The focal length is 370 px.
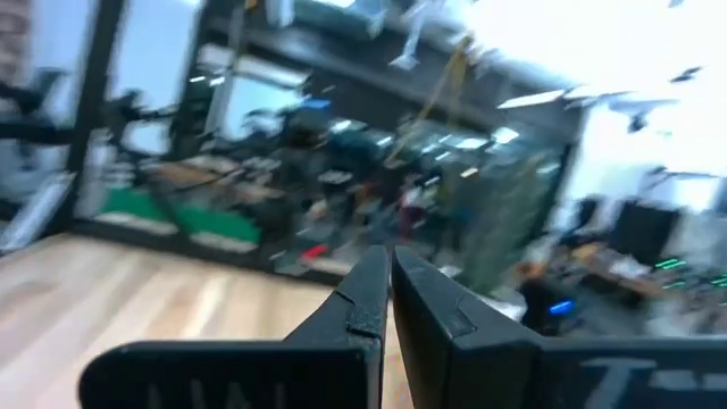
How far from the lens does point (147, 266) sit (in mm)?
643

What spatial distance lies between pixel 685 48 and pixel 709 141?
0.96 m

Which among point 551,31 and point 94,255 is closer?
point 94,255

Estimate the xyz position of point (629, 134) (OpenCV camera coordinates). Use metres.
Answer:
(2.936, -0.774, 4.038)

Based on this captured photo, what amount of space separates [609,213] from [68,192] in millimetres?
4200

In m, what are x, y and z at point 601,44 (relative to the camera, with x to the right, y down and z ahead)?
(2.477, -1.661, 3.809)

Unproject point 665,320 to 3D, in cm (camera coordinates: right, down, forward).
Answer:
(238.6, 91.4, 289.7)

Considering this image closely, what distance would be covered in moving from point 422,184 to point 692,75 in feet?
9.41

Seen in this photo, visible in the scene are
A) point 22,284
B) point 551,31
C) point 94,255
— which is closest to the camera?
point 22,284

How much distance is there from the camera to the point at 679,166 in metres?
3.88

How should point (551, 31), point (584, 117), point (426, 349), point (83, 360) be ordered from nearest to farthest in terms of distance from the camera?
1. point (426, 349)
2. point (83, 360)
3. point (551, 31)
4. point (584, 117)

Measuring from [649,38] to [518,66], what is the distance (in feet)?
3.99

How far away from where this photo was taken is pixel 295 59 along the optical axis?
3976mm

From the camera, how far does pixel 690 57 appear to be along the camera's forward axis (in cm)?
362.3

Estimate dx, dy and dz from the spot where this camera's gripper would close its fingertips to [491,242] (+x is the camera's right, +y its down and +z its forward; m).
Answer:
(0.169, 0.034, 0.408)

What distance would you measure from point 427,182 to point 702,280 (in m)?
2.58

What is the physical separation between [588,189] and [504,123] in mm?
1211

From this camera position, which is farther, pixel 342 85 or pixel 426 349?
pixel 342 85

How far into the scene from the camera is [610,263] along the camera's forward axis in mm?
3215

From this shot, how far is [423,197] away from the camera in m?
4.40

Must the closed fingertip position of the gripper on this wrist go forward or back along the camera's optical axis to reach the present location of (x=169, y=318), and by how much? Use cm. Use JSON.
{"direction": "forward", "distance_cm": 39.1}

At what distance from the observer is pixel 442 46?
164.49 inches

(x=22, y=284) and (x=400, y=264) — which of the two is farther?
(x=22, y=284)

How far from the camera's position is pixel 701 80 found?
3636 millimetres

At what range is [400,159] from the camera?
431.2 cm

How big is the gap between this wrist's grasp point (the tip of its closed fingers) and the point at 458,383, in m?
0.05

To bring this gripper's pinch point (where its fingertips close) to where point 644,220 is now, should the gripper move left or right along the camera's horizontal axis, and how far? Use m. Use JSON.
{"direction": "right", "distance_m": 2.544}
